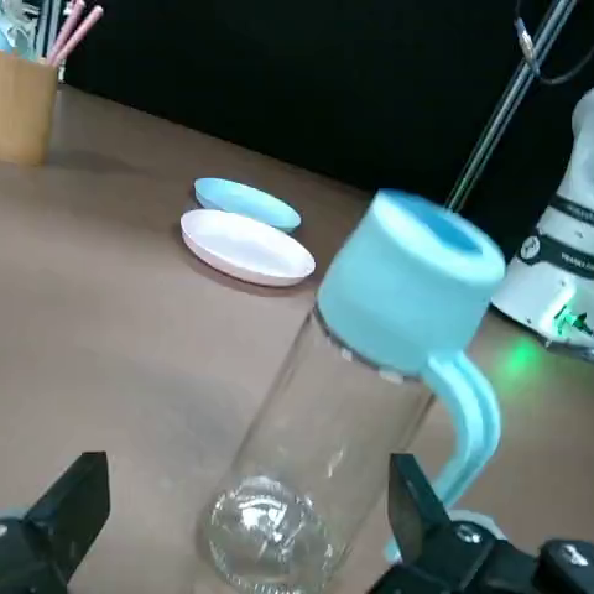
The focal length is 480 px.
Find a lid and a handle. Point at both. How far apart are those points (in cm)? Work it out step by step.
Lid: at (411, 281), depth: about 17.4 cm
Handle: at (457, 383), depth: about 18.0 cm
Difference across the image: about 4.2 cm
Depth difference = 18.0 - 17.4 = 0.6 cm
Distance = sqrt(difference across the image^2 + depth difference^2) = sqrt(4.2^2 + 0.6^2) = 4.2 cm
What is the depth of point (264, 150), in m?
1.30
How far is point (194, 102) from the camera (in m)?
1.22
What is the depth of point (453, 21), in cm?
118.8
